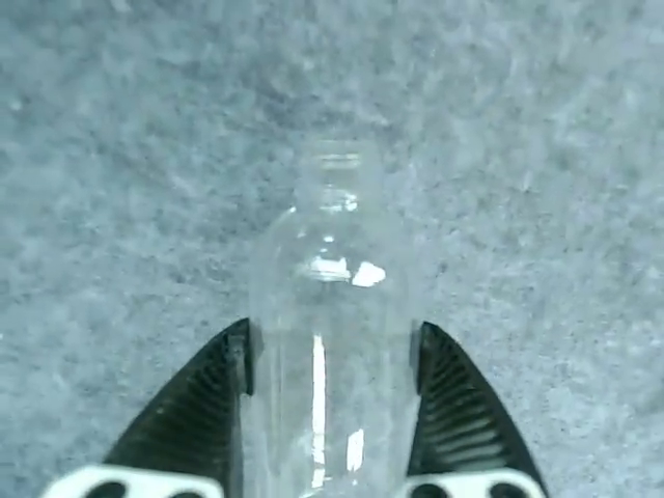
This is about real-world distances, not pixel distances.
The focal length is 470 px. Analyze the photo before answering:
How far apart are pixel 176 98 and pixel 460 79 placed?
7.6 centimetres

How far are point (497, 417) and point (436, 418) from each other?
1.2 centimetres

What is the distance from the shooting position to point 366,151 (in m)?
0.131

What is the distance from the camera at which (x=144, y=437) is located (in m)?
0.081

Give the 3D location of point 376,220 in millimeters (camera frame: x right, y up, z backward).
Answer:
(9, 8, -132)

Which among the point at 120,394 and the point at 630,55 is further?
the point at 120,394

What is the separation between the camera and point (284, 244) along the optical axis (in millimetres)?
133

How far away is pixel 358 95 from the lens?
126 millimetres

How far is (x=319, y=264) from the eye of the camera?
0.436 feet

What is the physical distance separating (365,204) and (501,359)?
7.1 cm

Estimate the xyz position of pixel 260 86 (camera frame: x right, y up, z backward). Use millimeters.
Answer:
(-22, 43, -125)

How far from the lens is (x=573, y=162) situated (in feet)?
0.442

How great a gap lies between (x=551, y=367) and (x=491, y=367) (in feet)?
0.067

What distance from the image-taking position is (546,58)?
126 millimetres

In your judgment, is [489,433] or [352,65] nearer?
[489,433]

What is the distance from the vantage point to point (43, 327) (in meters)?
0.144

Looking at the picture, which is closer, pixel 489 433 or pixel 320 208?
pixel 489 433
